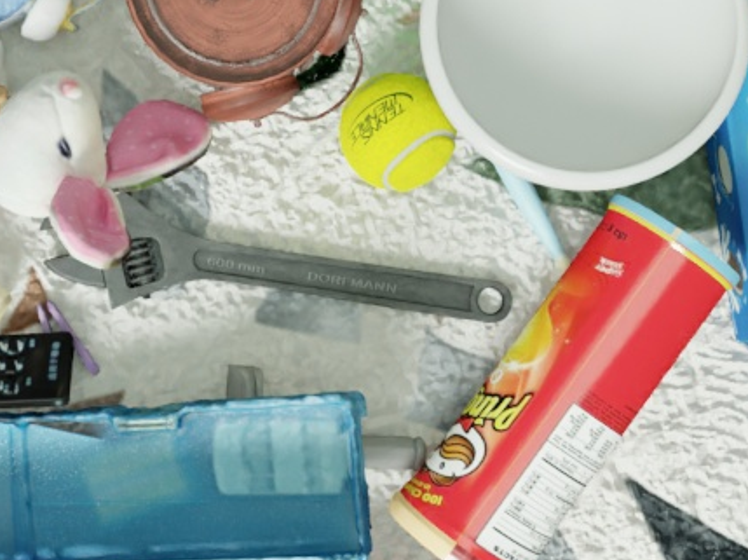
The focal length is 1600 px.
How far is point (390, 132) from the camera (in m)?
0.86
